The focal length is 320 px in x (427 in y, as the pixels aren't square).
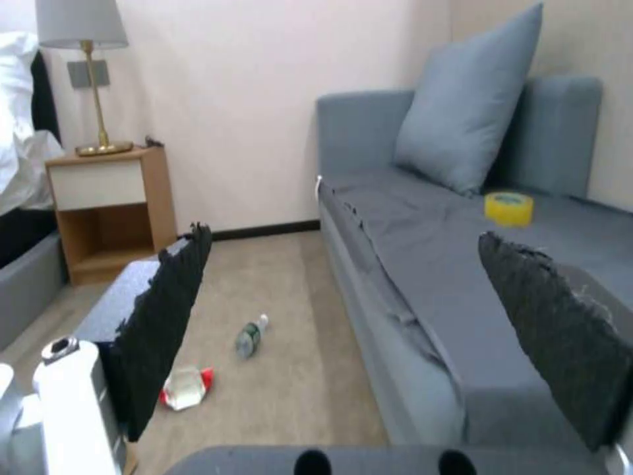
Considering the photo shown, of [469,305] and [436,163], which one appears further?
[436,163]

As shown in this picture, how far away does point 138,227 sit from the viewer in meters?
1.701

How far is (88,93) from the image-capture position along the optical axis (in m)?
1.624

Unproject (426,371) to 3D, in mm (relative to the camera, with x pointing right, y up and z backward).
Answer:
(157, -144, -463)

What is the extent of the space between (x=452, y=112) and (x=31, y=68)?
75.07 inches

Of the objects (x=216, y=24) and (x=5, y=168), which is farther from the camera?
(x=216, y=24)

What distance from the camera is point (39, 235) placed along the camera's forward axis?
4.471ft

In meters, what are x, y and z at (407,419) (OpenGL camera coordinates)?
(0.157, -0.237, -0.556)

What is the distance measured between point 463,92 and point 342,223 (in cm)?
60.3

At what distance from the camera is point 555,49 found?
3.680 ft

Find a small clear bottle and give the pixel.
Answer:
(250, 335)

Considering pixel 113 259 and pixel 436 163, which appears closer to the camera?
pixel 436 163

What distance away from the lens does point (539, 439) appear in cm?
41.0

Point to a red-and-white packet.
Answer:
(185, 389)

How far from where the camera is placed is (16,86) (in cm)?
142.0

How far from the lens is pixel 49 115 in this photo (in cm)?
158.8

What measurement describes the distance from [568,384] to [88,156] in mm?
1725

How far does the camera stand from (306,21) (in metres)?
1.687

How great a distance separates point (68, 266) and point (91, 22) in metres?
0.804
